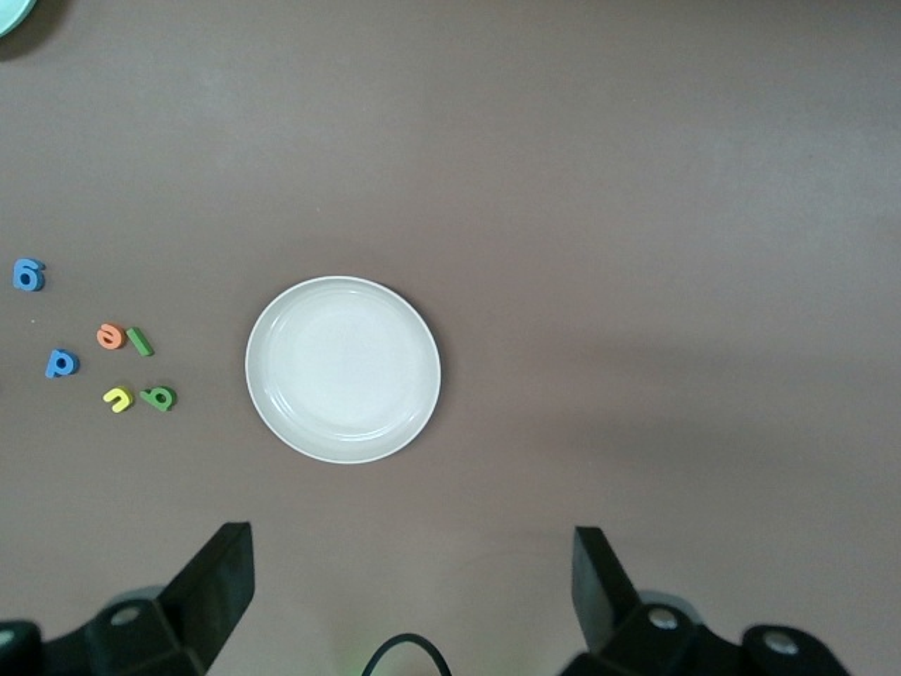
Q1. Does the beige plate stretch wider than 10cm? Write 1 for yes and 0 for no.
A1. 1

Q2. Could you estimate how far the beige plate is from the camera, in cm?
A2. ~57.6cm

